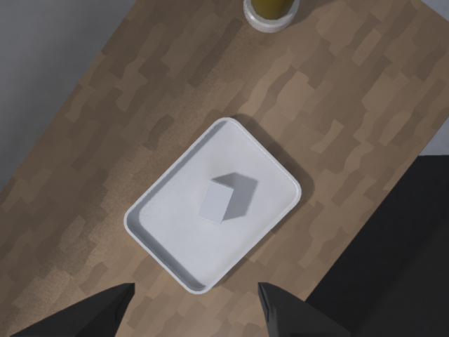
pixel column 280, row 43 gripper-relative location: Right by 119 mm, up by 260 mm and forward by 294 mm.
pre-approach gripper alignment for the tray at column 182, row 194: Left by 47 mm and up by 5 mm.
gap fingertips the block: 267 mm.
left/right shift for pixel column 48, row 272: Left by 287 mm.
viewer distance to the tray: 429 mm.
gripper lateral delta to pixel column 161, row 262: Left by 82 mm.
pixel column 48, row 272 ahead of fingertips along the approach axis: 303 mm.
